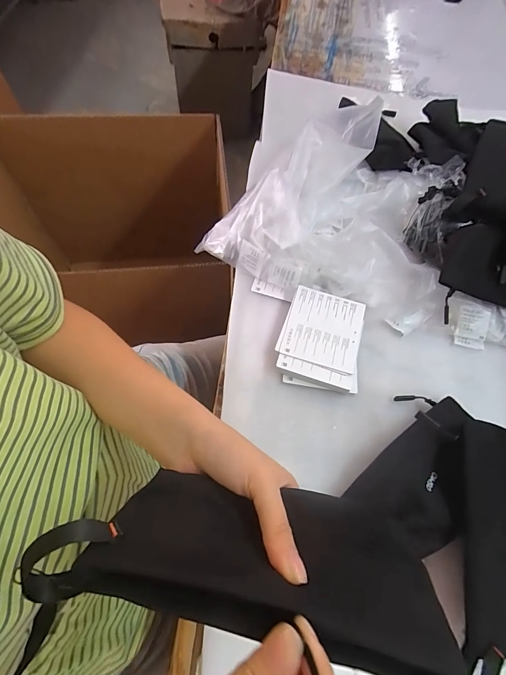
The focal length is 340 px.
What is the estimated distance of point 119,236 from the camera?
1.114m

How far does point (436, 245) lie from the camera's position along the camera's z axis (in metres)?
0.465

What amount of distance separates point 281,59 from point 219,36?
1.018m

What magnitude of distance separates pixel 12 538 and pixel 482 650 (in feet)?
1.253

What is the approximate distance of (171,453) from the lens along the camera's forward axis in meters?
0.251

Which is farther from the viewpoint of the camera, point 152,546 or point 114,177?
point 114,177

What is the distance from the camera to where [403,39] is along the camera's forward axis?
80.8cm

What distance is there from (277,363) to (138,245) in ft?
2.956

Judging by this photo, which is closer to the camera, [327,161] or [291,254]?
[291,254]

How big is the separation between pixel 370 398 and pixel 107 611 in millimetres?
334

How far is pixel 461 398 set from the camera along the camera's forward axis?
0.401 metres

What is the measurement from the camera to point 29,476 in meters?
0.231

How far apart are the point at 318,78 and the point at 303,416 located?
70.3 cm

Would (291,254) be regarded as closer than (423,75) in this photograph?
Yes

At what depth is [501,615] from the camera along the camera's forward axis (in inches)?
11.61

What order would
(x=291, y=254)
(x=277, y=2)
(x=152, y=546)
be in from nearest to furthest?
(x=152, y=546), (x=291, y=254), (x=277, y=2)

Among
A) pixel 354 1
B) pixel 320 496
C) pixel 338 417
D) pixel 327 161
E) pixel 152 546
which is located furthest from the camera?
pixel 354 1

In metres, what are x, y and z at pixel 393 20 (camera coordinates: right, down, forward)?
(0.351, -0.795, 0.854)

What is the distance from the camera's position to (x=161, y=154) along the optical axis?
37.23 inches

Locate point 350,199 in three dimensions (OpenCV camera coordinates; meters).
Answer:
(0.139, -0.197, 0.485)

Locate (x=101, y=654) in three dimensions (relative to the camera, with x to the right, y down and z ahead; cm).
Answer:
(-13.6, 28.4, 30.5)

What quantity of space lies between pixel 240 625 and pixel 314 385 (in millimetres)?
266

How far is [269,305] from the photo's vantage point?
45.5cm
